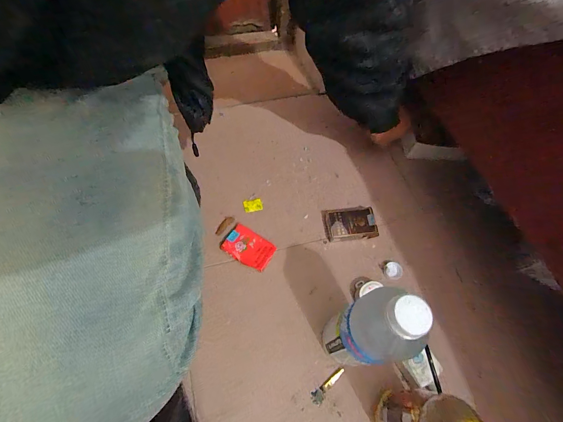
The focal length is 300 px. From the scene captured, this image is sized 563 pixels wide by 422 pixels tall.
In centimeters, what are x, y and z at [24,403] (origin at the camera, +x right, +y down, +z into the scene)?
(-13.0, 9.7, 15.4)

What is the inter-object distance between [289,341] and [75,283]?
392mm

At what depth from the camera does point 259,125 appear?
710 mm

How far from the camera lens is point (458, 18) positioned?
14.73 inches

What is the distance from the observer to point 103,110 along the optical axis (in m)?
0.217

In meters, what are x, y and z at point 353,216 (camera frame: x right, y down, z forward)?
(0.137, 0.011, 0.581)

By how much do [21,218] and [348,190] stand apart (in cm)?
55.5

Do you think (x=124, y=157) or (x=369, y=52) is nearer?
(x=124, y=157)

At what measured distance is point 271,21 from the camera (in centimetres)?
82.2

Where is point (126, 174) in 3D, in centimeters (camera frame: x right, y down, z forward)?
(-10.7, -2.6, 21.0)

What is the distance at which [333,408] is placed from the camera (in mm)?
452

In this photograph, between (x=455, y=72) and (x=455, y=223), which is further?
(x=455, y=223)

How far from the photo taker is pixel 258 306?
0.523 meters

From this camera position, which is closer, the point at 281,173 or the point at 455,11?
the point at 455,11

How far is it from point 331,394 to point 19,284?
0.444m

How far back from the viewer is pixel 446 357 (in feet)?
1.645

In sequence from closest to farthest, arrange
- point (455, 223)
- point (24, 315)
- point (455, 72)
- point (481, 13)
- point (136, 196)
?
point (24, 315) → point (136, 196) → point (481, 13) → point (455, 72) → point (455, 223)

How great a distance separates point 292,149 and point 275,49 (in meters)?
0.334

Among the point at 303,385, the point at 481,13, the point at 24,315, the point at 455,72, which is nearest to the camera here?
the point at 24,315

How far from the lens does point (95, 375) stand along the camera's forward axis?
6.57 inches

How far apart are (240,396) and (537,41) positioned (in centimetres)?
55.7

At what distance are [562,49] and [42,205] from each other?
0.429 m

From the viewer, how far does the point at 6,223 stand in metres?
0.166
